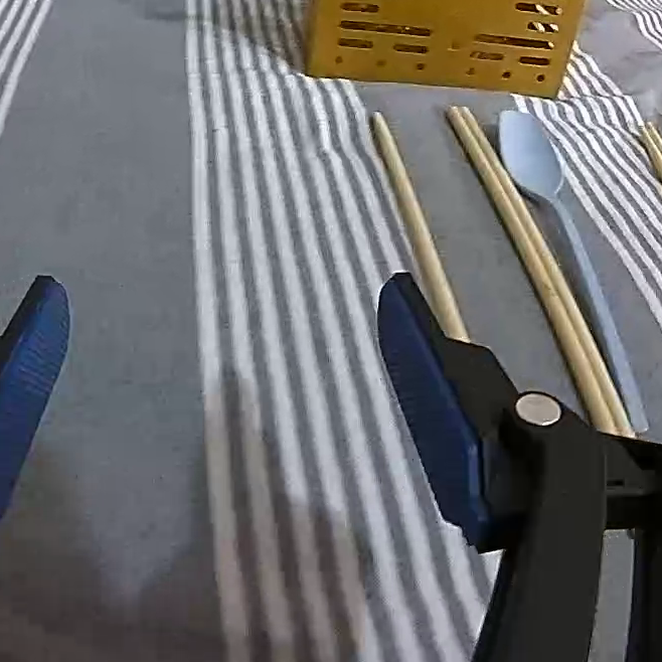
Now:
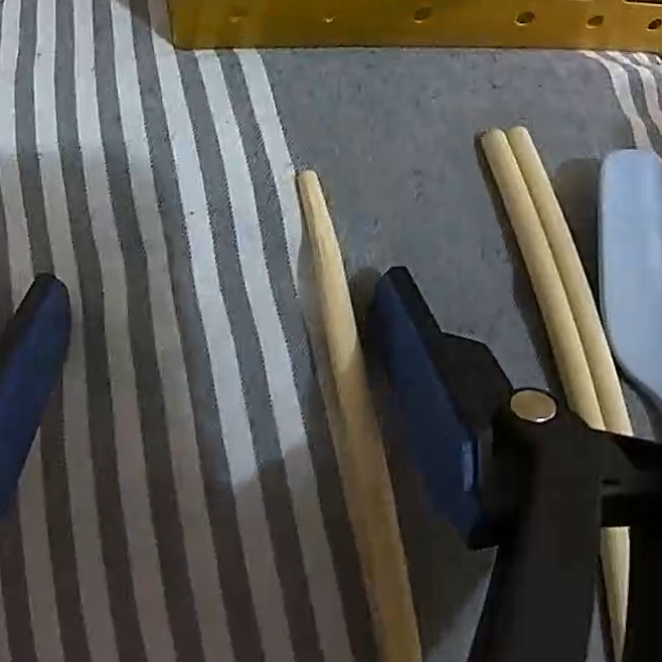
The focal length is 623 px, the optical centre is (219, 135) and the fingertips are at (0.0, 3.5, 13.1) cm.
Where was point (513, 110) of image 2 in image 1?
[464, 107]
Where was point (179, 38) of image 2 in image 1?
[312, 73]
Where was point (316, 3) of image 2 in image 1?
[373, 57]
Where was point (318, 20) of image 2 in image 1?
[373, 66]
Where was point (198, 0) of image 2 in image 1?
[323, 53]
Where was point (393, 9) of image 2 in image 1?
[407, 62]
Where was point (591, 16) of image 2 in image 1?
[503, 72]
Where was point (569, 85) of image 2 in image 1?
[492, 100]
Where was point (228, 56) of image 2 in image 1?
[334, 81]
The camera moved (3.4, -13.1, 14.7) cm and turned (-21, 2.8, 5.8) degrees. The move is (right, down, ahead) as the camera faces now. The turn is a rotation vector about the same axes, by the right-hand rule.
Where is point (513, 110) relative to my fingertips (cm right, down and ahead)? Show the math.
In image 1: (464, 107)
Lens distortion: large, but it mostly cancels out here
Without the rotation = (464, 107) rotated by (21, -2.8, -5.8) degrees = (434, -160)
Shift in y = -160 - 110 = -270 px
Pixels from centre = -160 - 135 = -295 px
Depth = (focal length × move down - pixels from centre × move ahead) / shift = (623 × (-13.1) - (-295) × 14.7) / (-270) = (-8161.3 - (-4336.5)) / (-270) = -3824.8 / (-270) = 14.2 cm
Right of the camera ≈ 7.3 cm
Down from the camera ≈ -0.6 cm
From the fingertips = (right, down, depth) - fingertips = (7.3, -0.6, 14.2) - (0.0, 3.5, 13.1) = (7.3, -4.1, 1.1) cm
Between the fingers? no
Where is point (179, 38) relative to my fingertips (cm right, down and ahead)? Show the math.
In image 1: (312, 73)
Lens distortion: small
Without the rotation = (312, 73) rotated by (21, -2.8, -5.8) degrees = (270, -186)
Shift in y = -186 - 38 = -224 px
Pixels from centre = -186 - 135 = -321 px
Depth = (focal length × move down - pixels from centre × move ahead) / shift = (623 × (-13.1) - (-321) × 14.7) / (-224) = (-8161.3 - (-4718.7)) / (-224) = -3442.6 / (-224) = 15.4 cm
Right of the camera = (x - centre x) × depth / focal length = (179 - 219) × 15.4 / 623 = -1.0 cm
Down from the camera = (y - centre y) × depth / focal length = (38 - 135) × 15.4 / 623 = -2.4 cm
From the fingertips = (right, down, depth) - fingertips = (-1.0, -2.4, 15.4) - (0.0, 3.5, 13.1) = (-1.0, -5.9, 2.3) cm
Between the fingers? no
